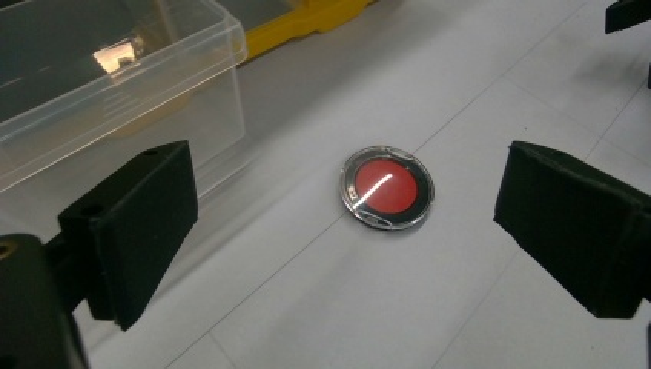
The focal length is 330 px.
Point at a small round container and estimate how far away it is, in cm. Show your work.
Position in the image: (387, 186)
Edges: (341, 188), (433, 188)
Size in the image = 433 - 341 = 92 px
Physical size ≈ 6.1 cm
Distance from the camera = focal length * physical size / size in the image = 330 * 6.1 / 92 = 21.9 cm
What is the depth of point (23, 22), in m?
0.267
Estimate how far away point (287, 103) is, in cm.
25.9
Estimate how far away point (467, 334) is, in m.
0.180
